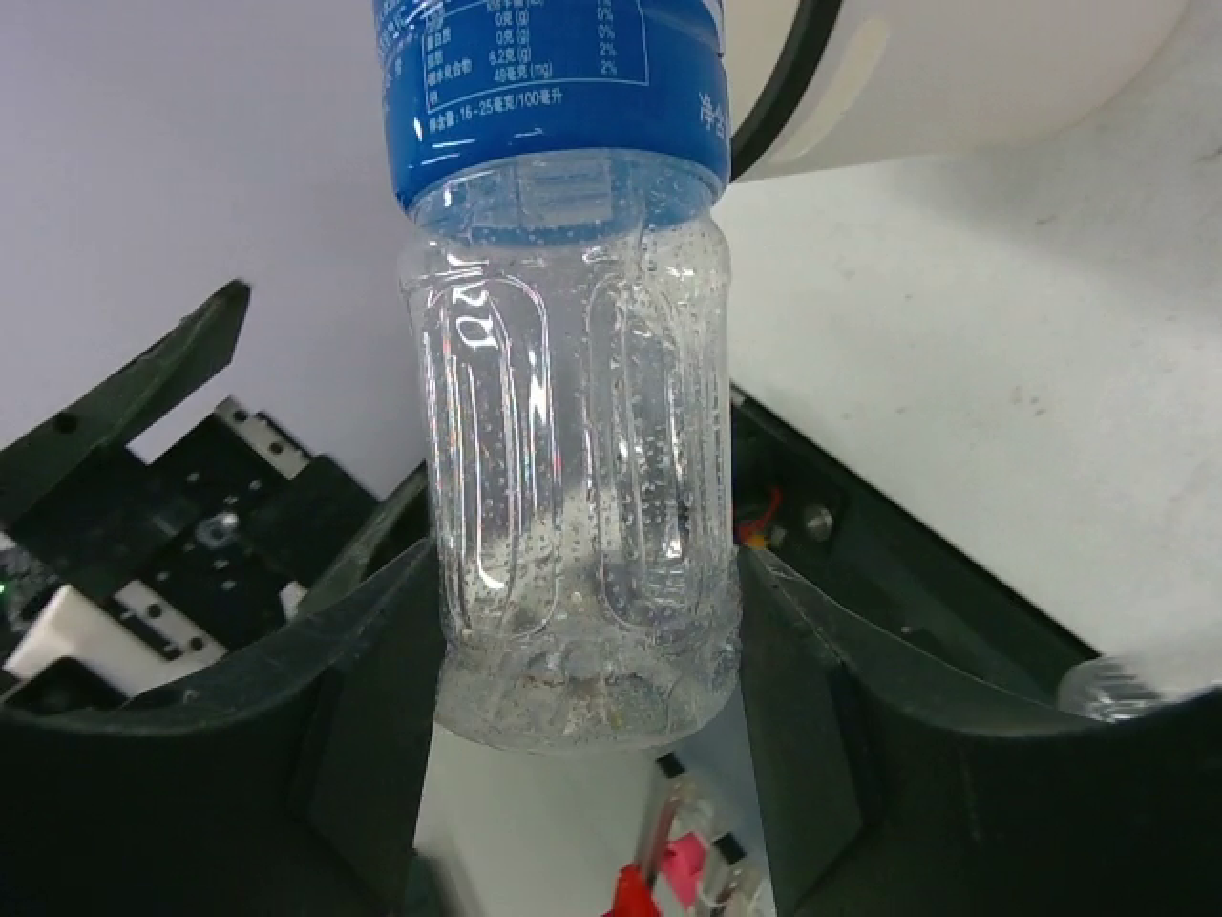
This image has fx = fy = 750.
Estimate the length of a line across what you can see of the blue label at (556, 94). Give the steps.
Actual span ≈ 5.7 cm
Endpoints: (384, 103), (724, 86)
Span in the image = sqrt((724 - 384)^2 + (103 - 86)^2) = 340 px
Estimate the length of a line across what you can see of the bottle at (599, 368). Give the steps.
Actual span ≈ 5.3 cm
Endpoints: (423, 380), (726, 360)
Span in the image = sqrt((726 - 423)^2 + (380 - 360)^2) = 304 px
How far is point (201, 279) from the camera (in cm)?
62.1
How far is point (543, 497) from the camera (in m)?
0.123
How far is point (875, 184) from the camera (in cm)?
50.3
